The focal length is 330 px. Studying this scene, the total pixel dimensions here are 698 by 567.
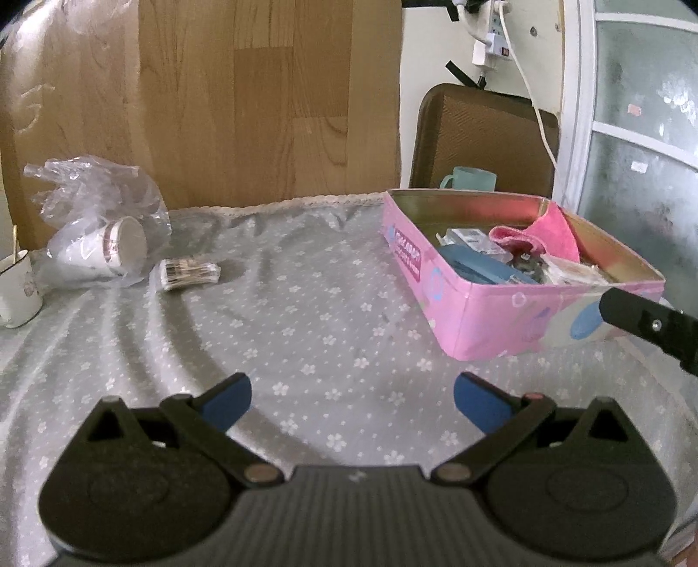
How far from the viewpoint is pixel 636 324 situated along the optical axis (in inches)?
3.83

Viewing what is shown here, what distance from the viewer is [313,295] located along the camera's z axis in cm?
33.0

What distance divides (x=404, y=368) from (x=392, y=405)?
0.037m

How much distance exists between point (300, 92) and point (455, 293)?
0.381 m

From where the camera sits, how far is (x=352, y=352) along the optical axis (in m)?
0.259

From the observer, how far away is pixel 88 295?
314mm

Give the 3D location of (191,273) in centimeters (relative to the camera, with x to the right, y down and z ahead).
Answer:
(-18.6, -2.9, 32.9)

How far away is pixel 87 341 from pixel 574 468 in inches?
14.80

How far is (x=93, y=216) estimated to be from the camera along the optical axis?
32.6cm

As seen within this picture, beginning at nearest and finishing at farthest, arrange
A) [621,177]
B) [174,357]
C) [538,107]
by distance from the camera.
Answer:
[174,357], [621,177], [538,107]

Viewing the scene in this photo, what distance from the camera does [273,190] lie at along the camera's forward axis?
483mm

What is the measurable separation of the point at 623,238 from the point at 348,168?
1.811 ft

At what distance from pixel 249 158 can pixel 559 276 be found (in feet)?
1.486

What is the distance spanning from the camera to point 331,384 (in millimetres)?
229

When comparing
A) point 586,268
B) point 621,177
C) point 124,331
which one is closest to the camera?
point 124,331

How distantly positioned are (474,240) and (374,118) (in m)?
0.256

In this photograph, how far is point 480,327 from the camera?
23.3 cm

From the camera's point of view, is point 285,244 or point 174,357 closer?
point 174,357

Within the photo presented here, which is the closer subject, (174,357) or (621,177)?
(174,357)

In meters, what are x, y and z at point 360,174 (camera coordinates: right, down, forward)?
(0.004, -0.206, 0.511)

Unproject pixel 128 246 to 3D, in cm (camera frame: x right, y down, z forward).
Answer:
(-30.1, -7.0, 34.7)

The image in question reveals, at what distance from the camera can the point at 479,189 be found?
50.5 centimetres

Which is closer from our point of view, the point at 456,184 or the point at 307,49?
the point at 307,49
